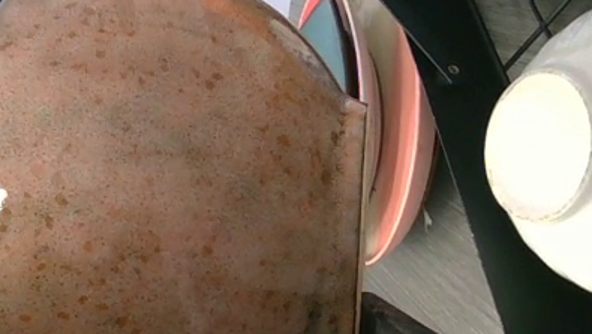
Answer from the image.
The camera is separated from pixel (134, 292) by 0.09m.
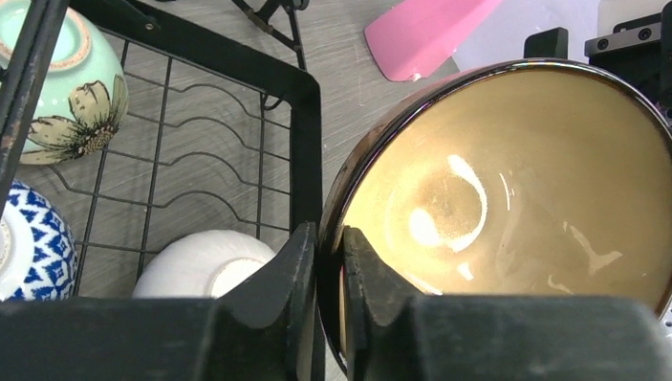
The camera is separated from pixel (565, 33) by 0.23m.
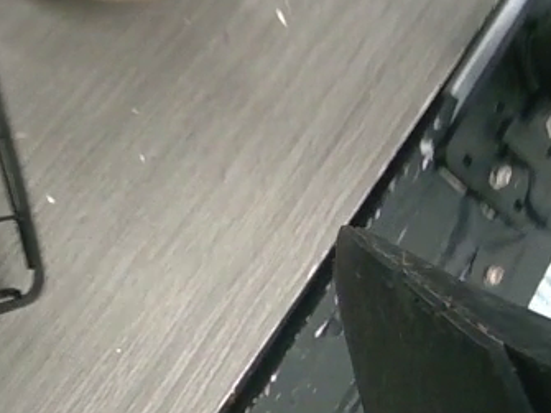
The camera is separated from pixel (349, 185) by 0.40m.
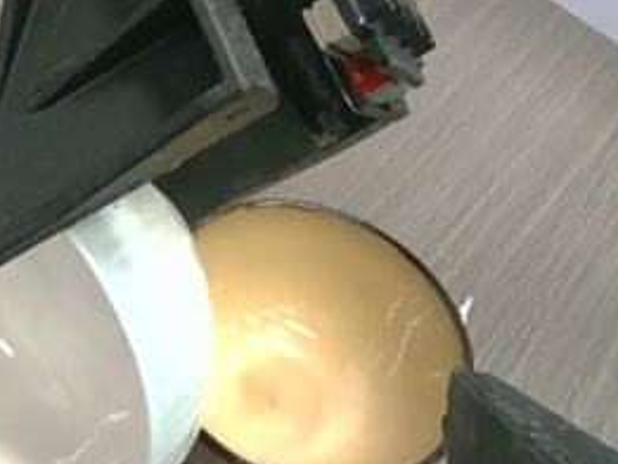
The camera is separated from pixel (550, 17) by 0.70m.
